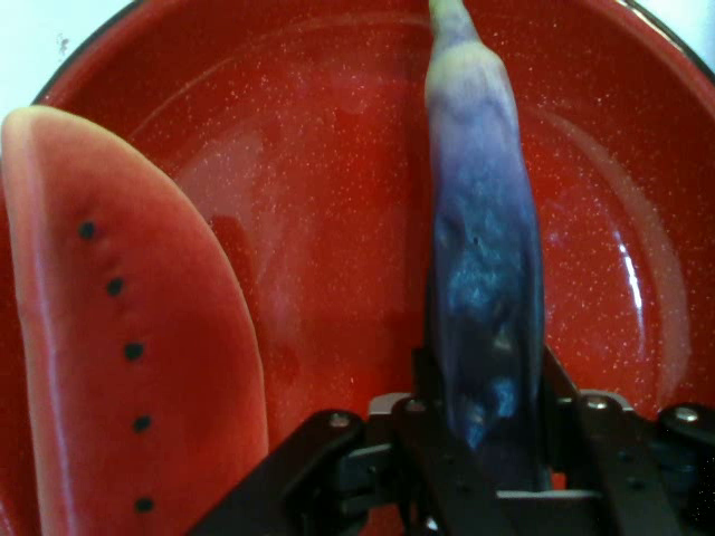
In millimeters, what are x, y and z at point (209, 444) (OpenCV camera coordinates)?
(-41, 49, 186)

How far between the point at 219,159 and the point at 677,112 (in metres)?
0.142

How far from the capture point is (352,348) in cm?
22.3

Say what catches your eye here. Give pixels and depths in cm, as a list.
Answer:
- eggplant [484, 256]: 16.3 cm
- watermelon slice [123, 324]: 16.7 cm

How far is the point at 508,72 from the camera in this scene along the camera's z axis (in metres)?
0.215

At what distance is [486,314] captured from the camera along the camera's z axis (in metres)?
0.163

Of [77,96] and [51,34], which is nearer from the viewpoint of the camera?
[77,96]

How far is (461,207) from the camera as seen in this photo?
0.164 m

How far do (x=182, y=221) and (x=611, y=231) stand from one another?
0.133 m

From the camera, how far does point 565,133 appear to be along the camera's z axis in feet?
0.714

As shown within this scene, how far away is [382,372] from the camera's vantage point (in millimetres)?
222

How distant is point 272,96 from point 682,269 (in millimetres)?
142

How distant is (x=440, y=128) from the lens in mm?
169

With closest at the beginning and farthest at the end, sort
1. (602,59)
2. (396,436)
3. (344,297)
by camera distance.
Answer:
(396,436) → (602,59) → (344,297)

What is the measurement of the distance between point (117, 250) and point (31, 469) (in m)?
0.084

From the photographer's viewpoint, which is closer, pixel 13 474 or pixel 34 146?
pixel 34 146

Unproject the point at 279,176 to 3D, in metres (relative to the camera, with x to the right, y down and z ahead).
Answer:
(-0.027, -0.031, 0.229)

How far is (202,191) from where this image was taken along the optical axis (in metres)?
0.230
